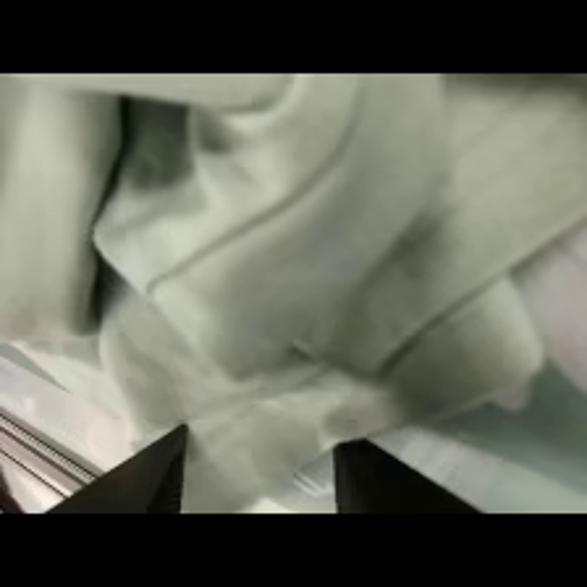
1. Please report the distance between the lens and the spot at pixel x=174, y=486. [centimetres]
Approximately 17.3 cm
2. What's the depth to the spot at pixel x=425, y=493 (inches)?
Approximately 5.5 in
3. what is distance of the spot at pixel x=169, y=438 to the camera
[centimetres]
Approximately 17.8 cm
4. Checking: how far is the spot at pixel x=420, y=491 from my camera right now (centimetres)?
Approximately 14.2 cm
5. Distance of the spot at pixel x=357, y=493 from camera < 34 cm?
Yep
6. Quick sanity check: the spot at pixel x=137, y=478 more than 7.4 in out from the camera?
Nope
